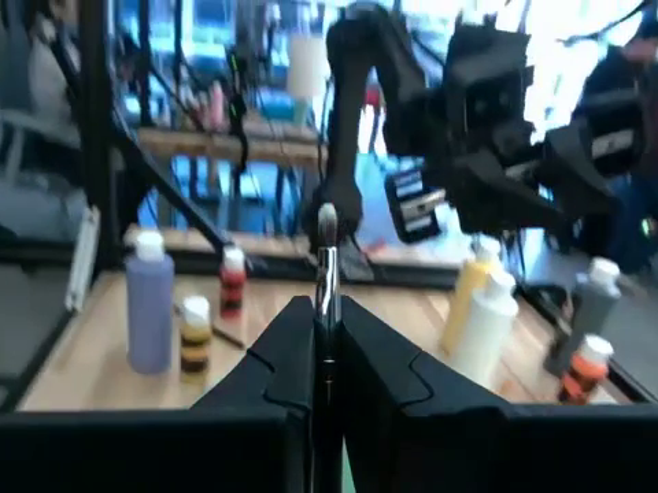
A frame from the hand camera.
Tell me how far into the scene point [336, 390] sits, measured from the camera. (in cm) 8.9
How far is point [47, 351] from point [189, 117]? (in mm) 1544
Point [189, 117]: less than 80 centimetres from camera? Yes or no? No.
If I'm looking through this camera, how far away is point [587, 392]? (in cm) 54.0
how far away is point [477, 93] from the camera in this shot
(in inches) 12.8
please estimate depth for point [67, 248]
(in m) 0.690
